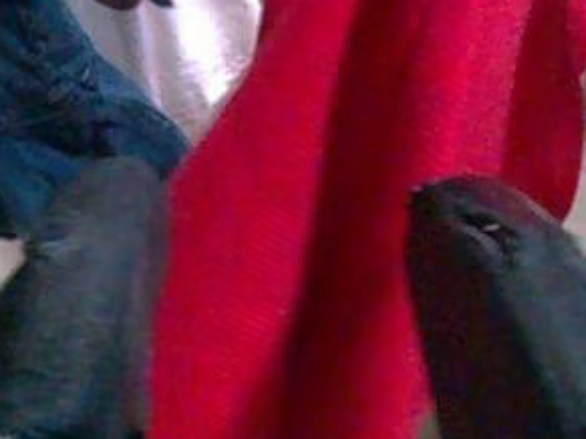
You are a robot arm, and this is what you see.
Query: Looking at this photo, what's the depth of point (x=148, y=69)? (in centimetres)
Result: 48.8 centimetres.
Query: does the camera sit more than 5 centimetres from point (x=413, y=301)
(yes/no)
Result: Yes.
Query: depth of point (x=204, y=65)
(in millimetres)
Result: 484 millimetres.
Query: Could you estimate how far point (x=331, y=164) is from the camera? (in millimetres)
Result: 131 millimetres.
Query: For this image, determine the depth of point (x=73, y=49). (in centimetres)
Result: 37.3 centimetres.
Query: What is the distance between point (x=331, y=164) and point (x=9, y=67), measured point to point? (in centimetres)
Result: 28.5 centimetres.
